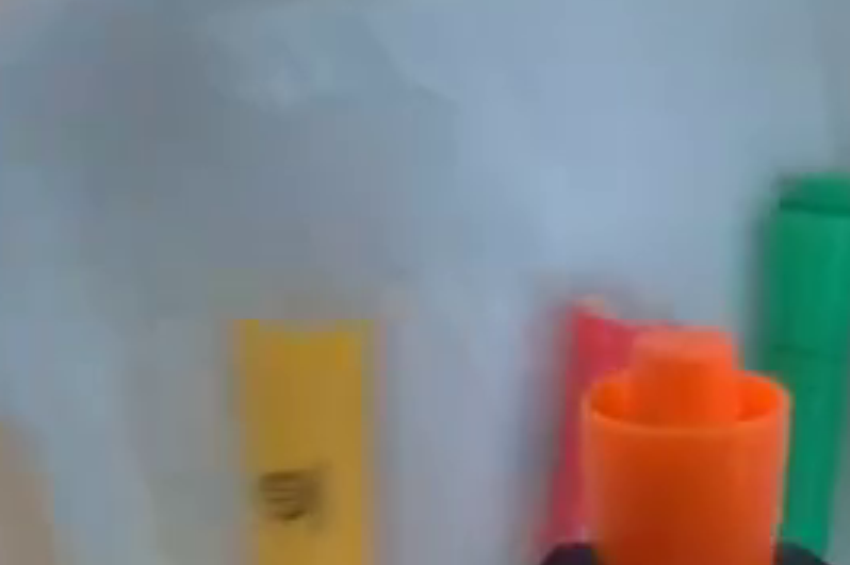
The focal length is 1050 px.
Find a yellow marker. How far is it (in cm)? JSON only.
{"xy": [301, 550], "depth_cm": 15.4}
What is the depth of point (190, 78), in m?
0.135
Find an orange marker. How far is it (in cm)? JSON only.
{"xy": [682, 499], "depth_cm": 9.0}
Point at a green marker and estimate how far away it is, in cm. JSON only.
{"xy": [826, 339], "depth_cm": 16.9}
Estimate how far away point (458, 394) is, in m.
0.167
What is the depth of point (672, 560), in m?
0.091
